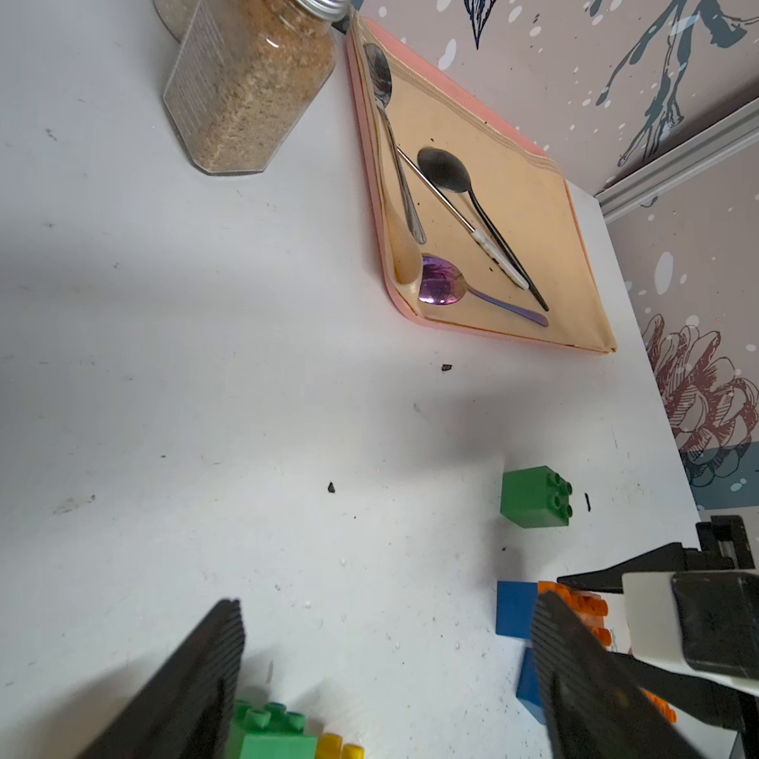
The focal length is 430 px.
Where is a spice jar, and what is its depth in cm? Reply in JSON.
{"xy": [257, 49], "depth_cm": 18.1}
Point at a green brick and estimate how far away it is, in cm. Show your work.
Location: (535, 496)
Edges: (501, 497), (568, 497)
Size in pixels = 568 - 501 = 67 px
Actual size ≈ 4.8 cm
Depth = focal length × actual size / size in pixels = 430 × 4.8 / 67 = 30.8 cm
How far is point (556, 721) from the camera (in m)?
0.083
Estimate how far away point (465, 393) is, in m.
0.339
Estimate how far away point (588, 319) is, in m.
0.512
